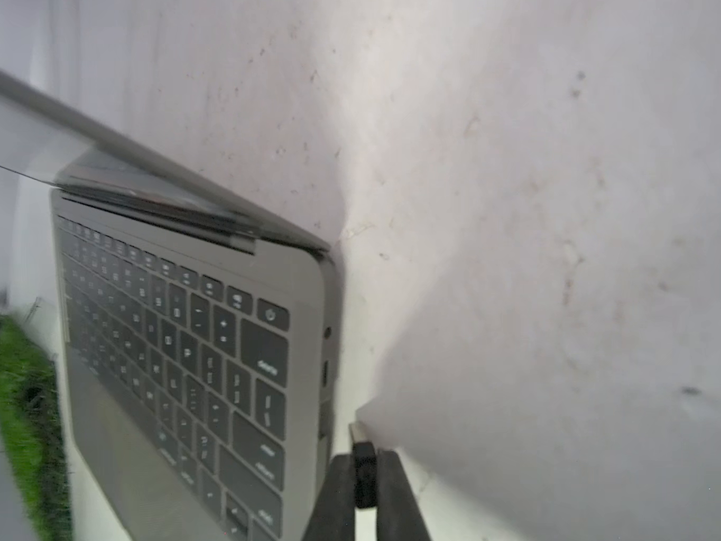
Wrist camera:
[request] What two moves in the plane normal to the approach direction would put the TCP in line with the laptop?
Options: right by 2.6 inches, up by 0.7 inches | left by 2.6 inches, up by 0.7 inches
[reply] left by 2.6 inches, up by 0.7 inches
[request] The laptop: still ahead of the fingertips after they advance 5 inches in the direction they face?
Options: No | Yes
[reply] No
